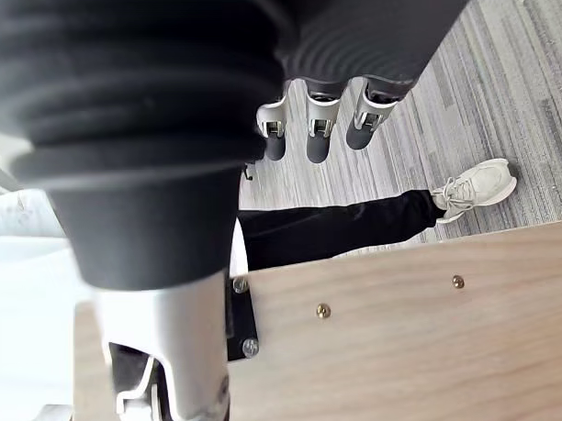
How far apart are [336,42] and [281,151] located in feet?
0.37

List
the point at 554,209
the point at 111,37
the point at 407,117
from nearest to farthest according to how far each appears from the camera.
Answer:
the point at 111,37, the point at 554,209, the point at 407,117

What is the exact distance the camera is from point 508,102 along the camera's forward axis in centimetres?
74.9

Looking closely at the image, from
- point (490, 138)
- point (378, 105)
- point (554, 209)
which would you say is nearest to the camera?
point (378, 105)

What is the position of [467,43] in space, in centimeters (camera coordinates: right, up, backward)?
(54.3, 48.5, -84.0)

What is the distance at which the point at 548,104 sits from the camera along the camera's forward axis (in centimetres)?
66.8

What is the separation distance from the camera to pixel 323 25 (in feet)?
0.20

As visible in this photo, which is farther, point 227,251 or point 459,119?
point 459,119

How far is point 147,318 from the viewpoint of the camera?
0.06m

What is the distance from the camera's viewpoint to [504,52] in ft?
2.46

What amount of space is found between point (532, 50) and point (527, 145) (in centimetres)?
22.5

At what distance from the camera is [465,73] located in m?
0.85

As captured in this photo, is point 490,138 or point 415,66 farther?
point 490,138

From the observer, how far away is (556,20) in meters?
0.64

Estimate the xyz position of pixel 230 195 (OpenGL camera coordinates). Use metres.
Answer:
(-0.011, 0.003, -0.061)

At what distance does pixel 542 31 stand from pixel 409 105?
405mm

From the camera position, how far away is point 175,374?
0.193 feet

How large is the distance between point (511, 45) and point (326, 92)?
89.4cm

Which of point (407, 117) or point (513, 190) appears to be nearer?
point (513, 190)

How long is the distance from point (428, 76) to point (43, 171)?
1.15 meters

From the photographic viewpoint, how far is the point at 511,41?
73.3 cm

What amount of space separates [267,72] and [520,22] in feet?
3.24

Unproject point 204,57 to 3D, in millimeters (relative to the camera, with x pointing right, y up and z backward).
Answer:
(-12, 25, -46)
